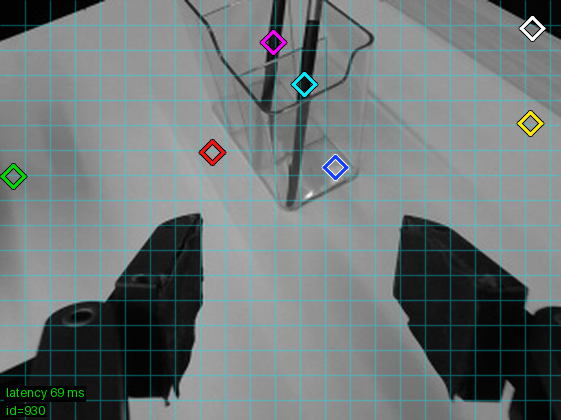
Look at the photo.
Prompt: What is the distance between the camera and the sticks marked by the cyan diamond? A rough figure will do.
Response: 23 cm.

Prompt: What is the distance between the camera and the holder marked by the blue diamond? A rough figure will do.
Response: 25 cm.

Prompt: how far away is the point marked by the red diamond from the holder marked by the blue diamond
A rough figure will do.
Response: 10 cm.

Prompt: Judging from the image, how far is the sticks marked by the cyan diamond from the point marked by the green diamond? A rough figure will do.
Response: 25 cm.

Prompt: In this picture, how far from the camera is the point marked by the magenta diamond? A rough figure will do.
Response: 24 cm.

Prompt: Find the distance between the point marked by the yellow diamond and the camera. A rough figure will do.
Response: 29 cm.

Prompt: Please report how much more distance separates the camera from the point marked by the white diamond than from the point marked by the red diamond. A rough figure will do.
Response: 8 cm.

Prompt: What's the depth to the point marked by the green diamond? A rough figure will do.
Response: 31 cm.

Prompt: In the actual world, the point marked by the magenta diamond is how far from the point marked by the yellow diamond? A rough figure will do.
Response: 19 cm.

